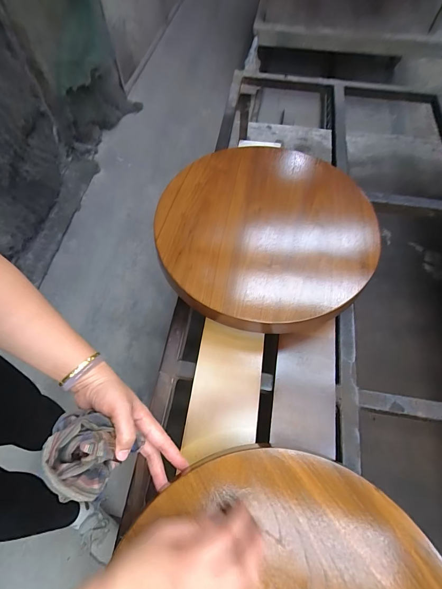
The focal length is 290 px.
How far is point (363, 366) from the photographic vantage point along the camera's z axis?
2.605 ft

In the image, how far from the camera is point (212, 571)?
0.281 meters

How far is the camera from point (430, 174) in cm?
99.9

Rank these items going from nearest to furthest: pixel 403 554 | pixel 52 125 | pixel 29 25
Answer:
pixel 403 554
pixel 29 25
pixel 52 125

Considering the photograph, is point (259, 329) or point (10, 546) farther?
point (10, 546)

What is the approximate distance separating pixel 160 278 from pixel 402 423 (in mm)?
1037

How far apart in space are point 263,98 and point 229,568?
2.089 metres

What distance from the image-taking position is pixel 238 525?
0.307 m

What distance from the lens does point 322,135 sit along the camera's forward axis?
1.167 m

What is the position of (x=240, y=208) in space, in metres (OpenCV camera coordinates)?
(0.038, -0.165, 0.564)

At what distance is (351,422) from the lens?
48.7 centimetres

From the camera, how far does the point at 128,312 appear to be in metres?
1.307

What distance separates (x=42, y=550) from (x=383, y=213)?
1.517 m

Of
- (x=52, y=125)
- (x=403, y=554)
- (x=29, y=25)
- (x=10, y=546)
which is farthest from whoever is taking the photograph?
(x=52, y=125)

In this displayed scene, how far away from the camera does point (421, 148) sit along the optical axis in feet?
3.539

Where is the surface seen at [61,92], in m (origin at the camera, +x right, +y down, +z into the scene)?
(-0.716, -0.906, 1.318)

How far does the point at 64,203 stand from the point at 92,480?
5.176ft

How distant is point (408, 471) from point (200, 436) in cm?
49.4

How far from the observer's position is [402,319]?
823 millimetres

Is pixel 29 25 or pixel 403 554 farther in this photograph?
pixel 29 25

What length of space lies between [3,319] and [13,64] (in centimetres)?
129.7

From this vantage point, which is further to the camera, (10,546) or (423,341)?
(10,546)

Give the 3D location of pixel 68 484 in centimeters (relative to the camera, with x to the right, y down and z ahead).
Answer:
(-15.7, 19.6, 30.3)
